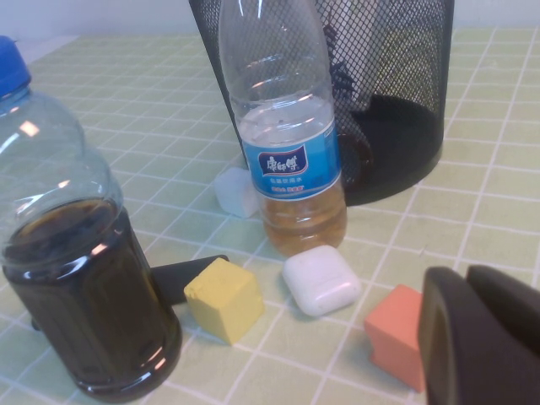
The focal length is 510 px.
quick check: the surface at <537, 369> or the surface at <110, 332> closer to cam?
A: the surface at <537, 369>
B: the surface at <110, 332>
A
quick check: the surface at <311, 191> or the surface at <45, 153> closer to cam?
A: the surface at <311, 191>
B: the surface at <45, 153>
B
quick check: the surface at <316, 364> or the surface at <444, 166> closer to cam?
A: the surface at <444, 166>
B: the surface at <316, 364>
B
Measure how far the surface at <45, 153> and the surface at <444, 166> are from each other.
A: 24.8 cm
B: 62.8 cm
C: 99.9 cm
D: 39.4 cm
D
